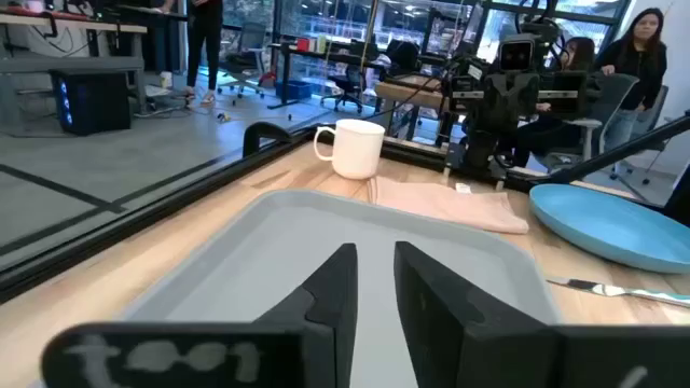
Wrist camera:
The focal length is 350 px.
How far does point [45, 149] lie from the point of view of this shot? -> 2622 millimeters
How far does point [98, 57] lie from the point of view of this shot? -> 3227 millimeters
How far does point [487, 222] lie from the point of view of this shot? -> 535 millimeters
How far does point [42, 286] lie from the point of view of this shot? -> 305 millimeters
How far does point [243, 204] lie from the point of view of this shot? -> 491 millimeters
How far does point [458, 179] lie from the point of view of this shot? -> 713 millimeters
